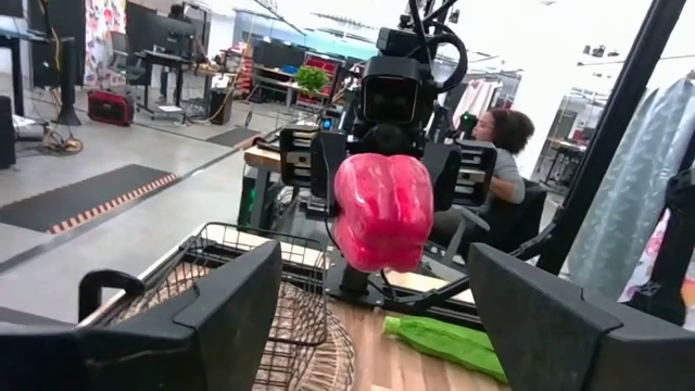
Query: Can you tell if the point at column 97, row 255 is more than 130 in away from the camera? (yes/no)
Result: no
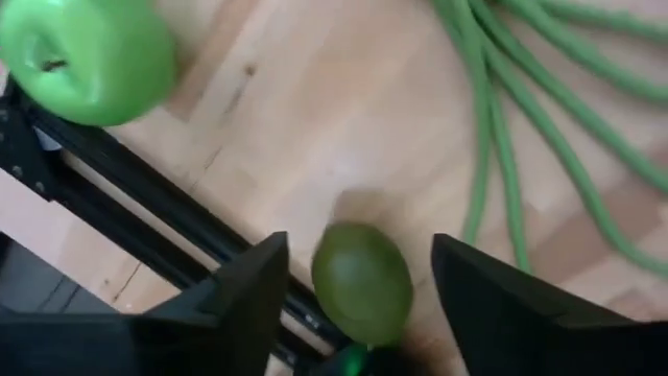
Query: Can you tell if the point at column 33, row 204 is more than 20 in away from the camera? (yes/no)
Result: no
